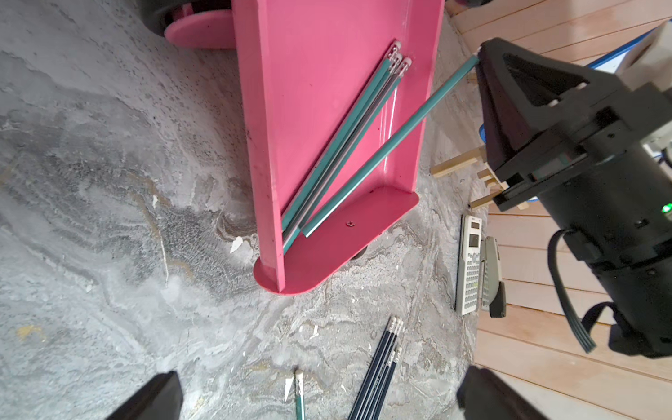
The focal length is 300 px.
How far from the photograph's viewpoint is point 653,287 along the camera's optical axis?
0.530 ft

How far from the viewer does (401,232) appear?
396 mm

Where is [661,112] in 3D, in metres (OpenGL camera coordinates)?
(0.161, 0.045, -0.158)

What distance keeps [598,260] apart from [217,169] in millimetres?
234

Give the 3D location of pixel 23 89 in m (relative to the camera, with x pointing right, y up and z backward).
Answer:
(-0.143, 0.052, -0.131)

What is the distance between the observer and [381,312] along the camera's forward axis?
1.211 feet

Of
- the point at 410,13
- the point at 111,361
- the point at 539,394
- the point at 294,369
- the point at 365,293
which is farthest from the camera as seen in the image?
the point at 539,394

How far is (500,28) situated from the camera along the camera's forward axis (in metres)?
0.551

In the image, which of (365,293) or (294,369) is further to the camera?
(365,293)

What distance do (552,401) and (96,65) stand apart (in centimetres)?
82.1

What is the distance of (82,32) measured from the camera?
0.479 feet

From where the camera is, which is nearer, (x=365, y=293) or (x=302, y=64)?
(x=302, y=64)

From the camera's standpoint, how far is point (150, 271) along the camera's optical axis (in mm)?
174

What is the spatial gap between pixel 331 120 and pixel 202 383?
19.0 cm

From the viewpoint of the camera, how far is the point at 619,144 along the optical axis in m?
0.150

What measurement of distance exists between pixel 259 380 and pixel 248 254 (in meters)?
0.095

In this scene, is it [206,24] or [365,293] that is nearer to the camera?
[206,24]

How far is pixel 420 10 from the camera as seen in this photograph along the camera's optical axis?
227 mm

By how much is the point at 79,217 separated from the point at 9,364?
0.068 metres

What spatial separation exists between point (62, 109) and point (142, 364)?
0.450 ft

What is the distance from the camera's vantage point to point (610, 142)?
0.151 meters

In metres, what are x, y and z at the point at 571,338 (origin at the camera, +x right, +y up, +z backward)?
(0.452, -0.231, -0.604)

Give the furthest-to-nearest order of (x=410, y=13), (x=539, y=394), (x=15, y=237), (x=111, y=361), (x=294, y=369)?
(x=539, y=394) → (x=294, y=369) → (x=410, y=13) → (x=111, y=361) → (x=15, y=237)
